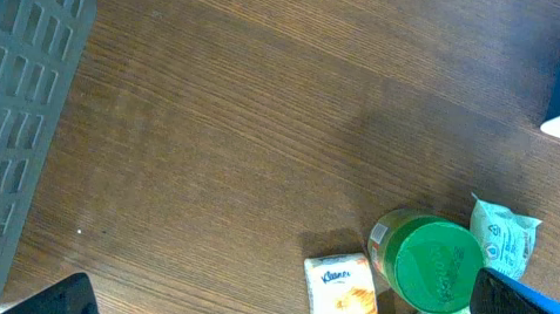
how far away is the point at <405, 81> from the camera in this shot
14.0 inches
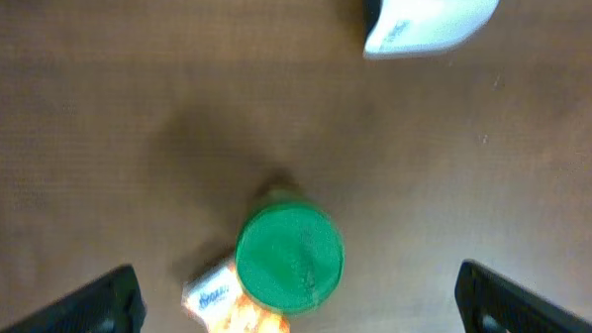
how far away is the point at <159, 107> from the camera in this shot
10.1 inches
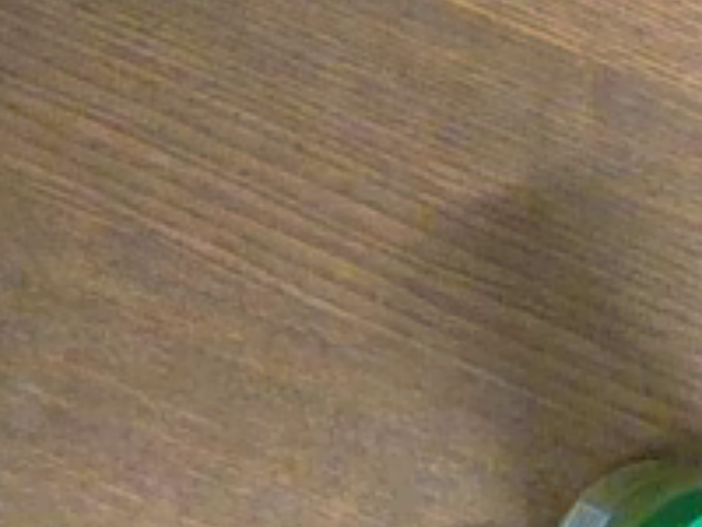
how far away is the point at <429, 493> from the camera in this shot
13.8 inches
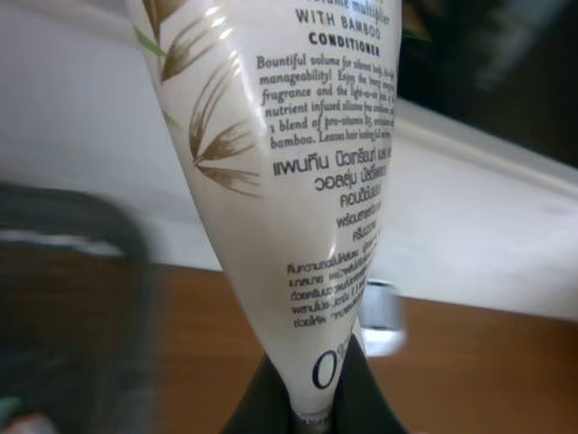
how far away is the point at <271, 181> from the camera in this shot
2.8 inches
